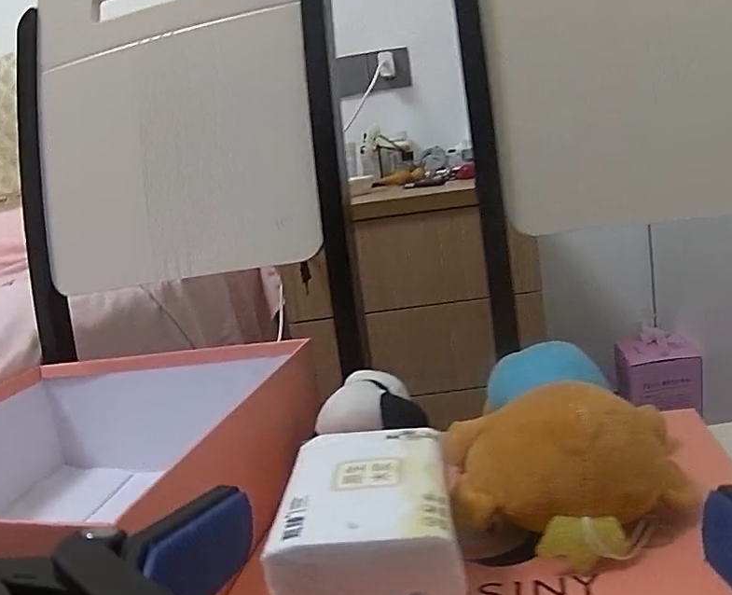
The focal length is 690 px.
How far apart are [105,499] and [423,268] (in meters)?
0.614

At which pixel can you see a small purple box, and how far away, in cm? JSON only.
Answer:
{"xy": [658, 368], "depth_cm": 114.6}

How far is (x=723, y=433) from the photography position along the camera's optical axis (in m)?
0.525

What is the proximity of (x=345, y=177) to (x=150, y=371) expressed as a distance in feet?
0.827

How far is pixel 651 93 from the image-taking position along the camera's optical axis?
53.2 cm

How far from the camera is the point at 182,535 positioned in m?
0.108

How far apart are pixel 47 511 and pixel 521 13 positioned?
1.975ft

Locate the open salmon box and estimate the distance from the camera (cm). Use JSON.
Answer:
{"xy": [57, 471], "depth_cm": 64.9}

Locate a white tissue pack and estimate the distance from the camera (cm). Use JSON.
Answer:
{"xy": [369, 532], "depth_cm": 29.4}

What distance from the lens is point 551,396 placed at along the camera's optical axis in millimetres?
365

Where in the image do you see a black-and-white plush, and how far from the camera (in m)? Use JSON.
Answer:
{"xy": [374, 401], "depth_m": 0.477}

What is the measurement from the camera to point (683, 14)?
520 mm

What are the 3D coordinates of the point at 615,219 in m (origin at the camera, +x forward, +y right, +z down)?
(0.549, 0.205, -0.066)

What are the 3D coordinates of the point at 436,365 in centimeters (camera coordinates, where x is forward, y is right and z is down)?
(109.1, 11.1, 10.6)

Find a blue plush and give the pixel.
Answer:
(542, 370)

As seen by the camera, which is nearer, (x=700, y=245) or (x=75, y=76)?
(x=75, y=76)

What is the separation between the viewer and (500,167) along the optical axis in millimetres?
559

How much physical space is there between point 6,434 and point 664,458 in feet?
1.844

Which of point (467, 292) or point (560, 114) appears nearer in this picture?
point (560, 114)

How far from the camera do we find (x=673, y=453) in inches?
17.30

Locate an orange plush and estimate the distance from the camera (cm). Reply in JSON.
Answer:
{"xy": [570, 462], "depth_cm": 32.8}

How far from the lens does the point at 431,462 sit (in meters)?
0.362

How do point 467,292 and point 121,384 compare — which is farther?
point 467,292
